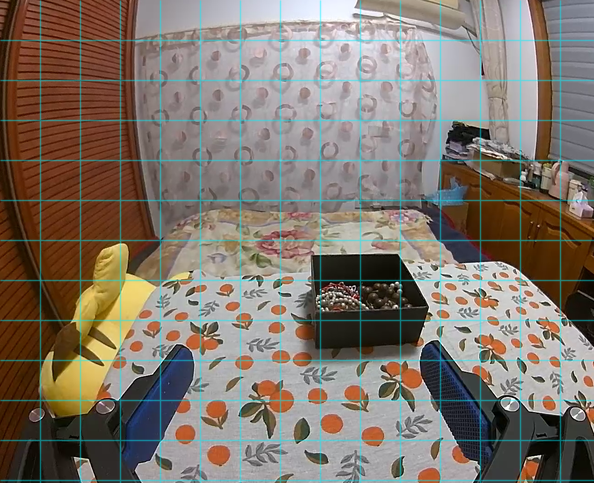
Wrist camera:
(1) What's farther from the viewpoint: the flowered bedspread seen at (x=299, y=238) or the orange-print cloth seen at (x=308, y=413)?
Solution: The flowered bedspread.
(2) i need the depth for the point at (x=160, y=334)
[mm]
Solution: 331 millimeters.
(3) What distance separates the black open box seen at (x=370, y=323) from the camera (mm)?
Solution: 290 millimeters.
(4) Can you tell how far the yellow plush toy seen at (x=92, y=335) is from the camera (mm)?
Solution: 431 millimeters.
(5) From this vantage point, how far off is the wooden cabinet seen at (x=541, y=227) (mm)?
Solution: 1098 millimeters.
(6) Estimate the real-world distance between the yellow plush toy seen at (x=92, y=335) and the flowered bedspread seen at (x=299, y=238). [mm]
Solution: 958 millimeters.
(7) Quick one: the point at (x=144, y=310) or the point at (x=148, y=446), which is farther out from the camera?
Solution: The point at (x=144, y=310).
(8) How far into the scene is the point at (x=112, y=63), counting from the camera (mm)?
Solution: 794 millimeters.
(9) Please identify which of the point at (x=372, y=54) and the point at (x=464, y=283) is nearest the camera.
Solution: The point at (x=464, y=283).
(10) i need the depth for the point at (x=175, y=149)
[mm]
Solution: 1984 millimeters.
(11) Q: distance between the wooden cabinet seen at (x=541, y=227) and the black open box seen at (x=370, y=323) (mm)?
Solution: 1485 millimeters.
